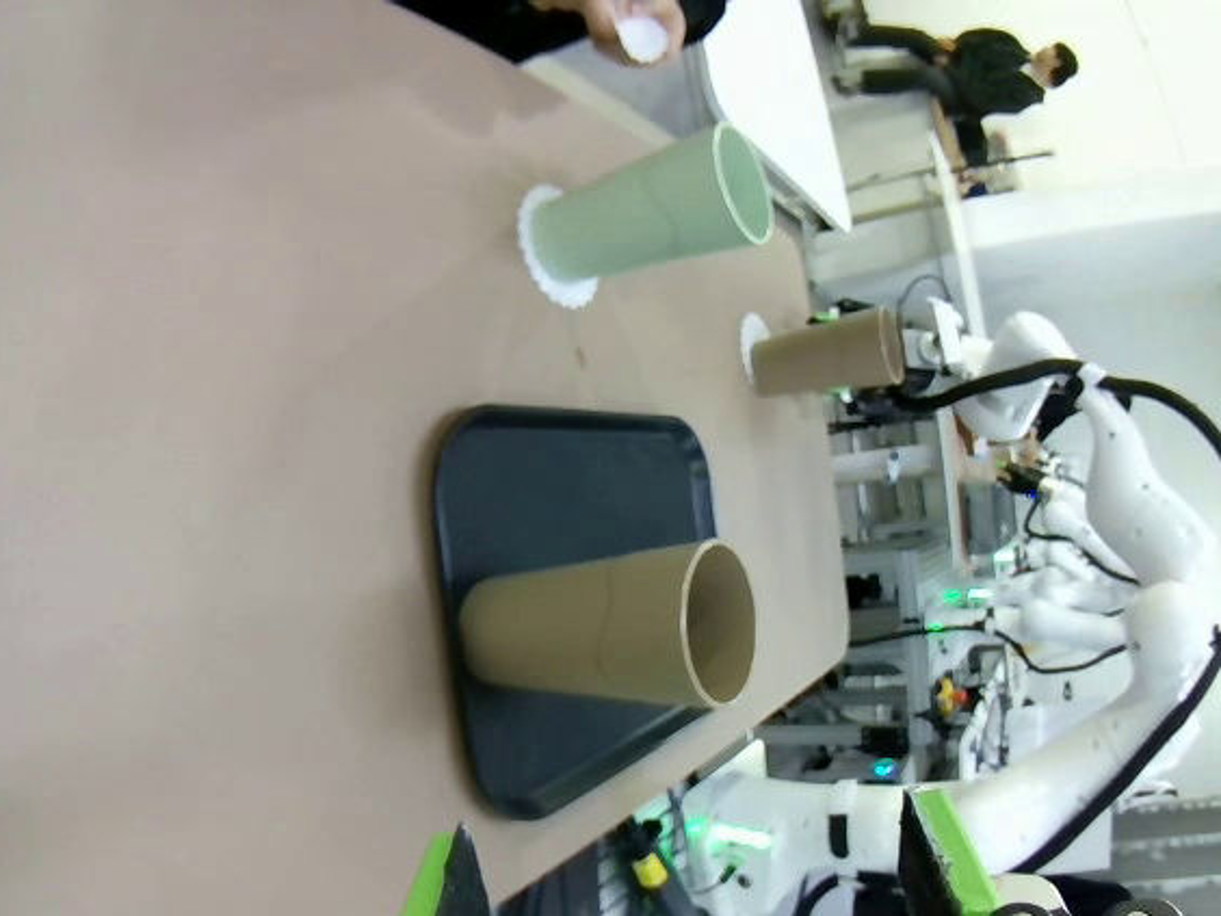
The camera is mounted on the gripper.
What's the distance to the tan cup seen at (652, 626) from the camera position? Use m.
The camera is 0.37 m from the tan cup seen at (652, 626).
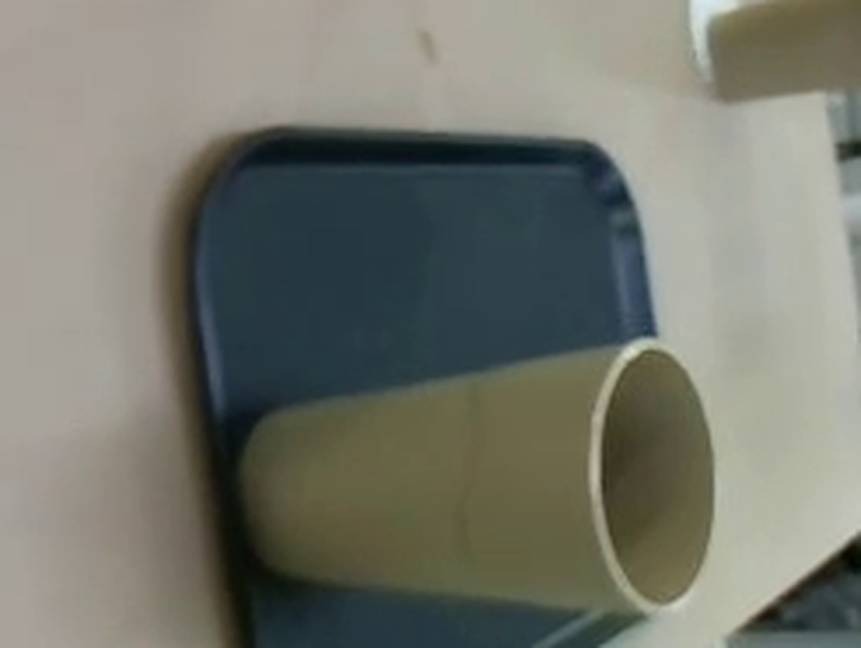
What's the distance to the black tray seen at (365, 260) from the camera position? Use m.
The camera is 0.53 m from the black tray seen at (365, 260).
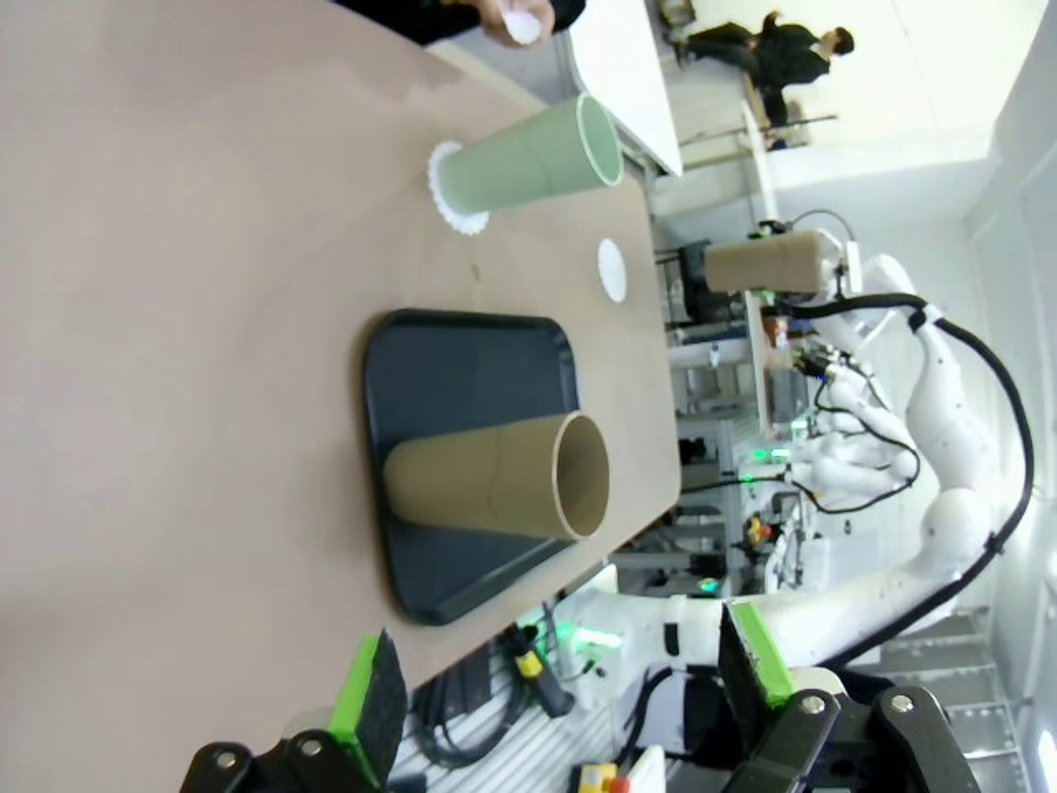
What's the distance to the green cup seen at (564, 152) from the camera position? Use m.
The camera is 0.47 m from the green cup seen at (564, 152).
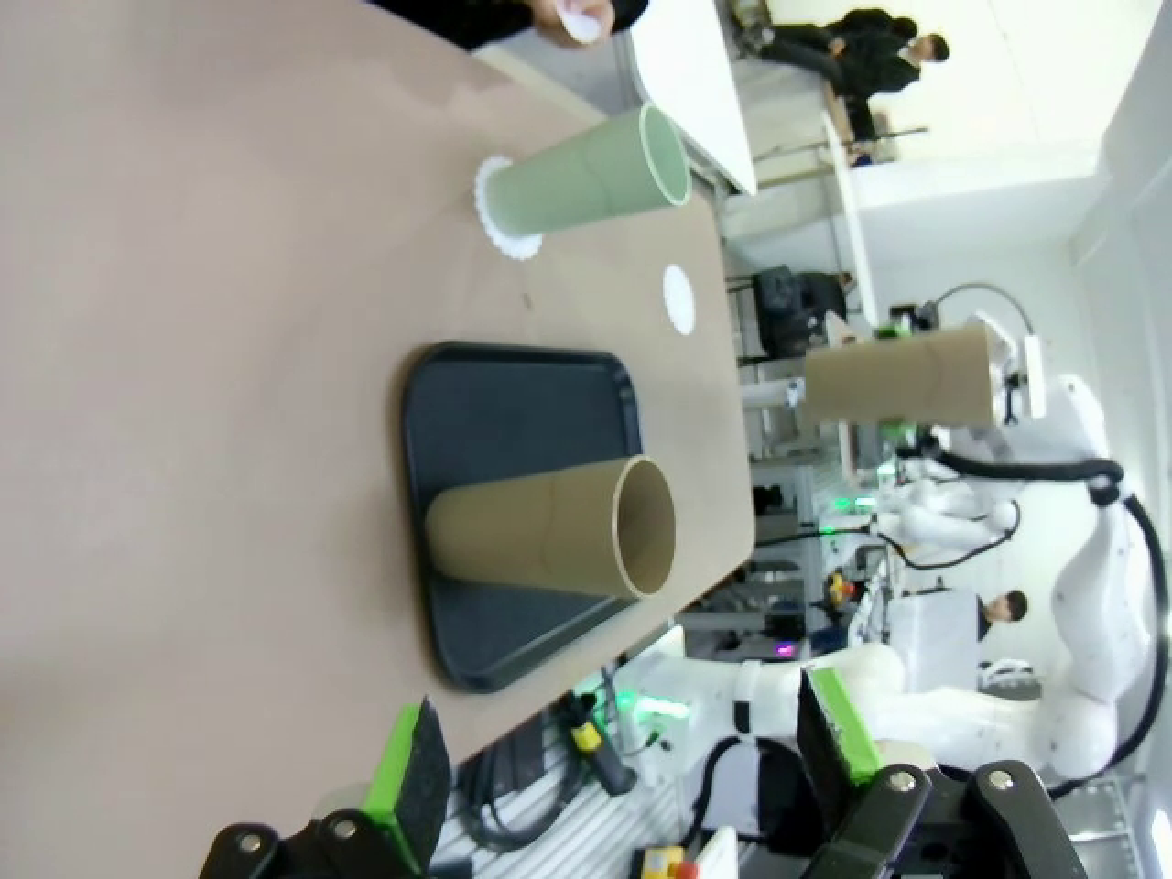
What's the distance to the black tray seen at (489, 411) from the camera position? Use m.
The camera is 0.53 m from the black tray seen at (489, 411).
